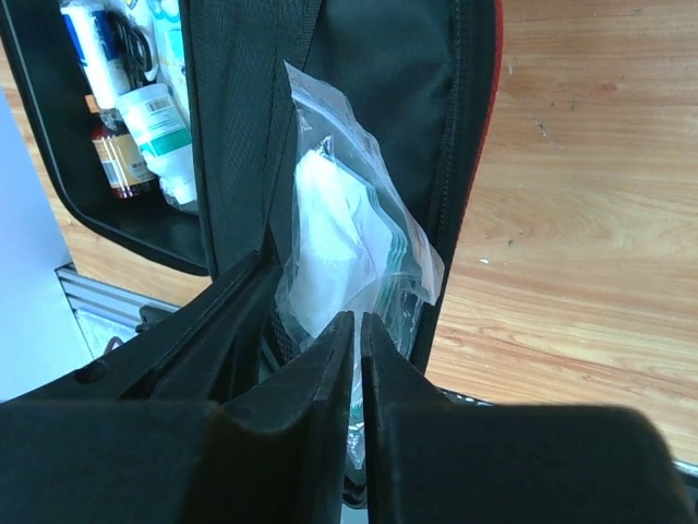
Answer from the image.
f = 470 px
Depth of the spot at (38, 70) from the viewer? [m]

0.415 m

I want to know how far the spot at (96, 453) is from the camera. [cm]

3.2 cm

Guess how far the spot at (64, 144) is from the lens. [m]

0.450 m

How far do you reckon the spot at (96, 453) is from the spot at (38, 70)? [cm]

49.0 cm

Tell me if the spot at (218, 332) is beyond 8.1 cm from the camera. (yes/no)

yes

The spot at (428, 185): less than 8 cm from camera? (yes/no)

no

